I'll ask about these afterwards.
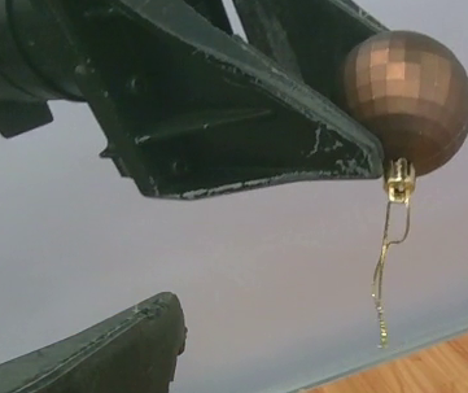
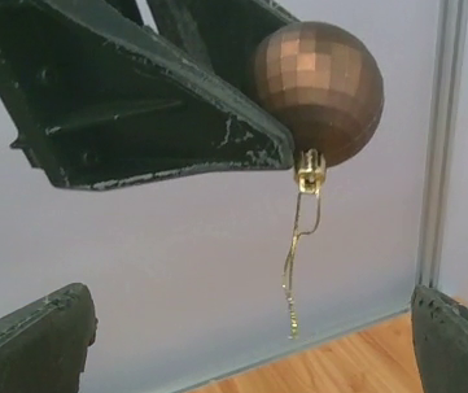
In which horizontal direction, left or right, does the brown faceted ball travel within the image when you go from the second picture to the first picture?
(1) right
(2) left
(1) right

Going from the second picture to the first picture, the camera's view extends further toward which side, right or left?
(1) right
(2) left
(2) left

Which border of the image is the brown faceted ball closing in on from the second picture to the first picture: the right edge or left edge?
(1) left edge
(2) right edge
(2) right edge

